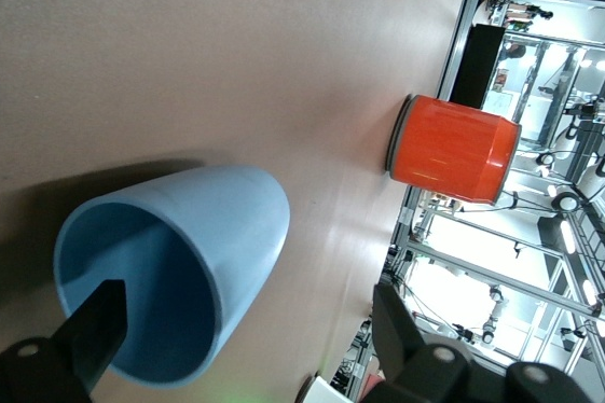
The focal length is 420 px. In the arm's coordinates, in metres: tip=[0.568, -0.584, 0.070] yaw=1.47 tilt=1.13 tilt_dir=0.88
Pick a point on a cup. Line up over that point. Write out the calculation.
Cup: at (235, 230)
Spot straight below the gripper: (242, 302)
Offset right in the picture ~ 0.015 m
Offset up in the picture ~ 0.022 m
Picture right, in the arm's axes = (cos(yaw), sin(yaw)) = (cos(1.47), sin(1.47)) = (0.101, 0.995)
Picture up, in the arm's axes = (-sin(yaw), cos(yaw)) = (-0.995, 0.101)
Move = offset right * picture right + offset up * picture up = 0.015 * (0.101, 0.995) + 0.022 * (-0.995, 0.101) = (-0.020, 0.017) m
Goal = tip + move = (0.568, -0.584) + (-0.020, 0.017) = (0.548, -0.567) m
Length of the move = sqrt((-0.020)**2 + 0.017**2) = 0.026 m
Lined up before the move (within 0.02 m)? 0.026 >= 0.02, so no
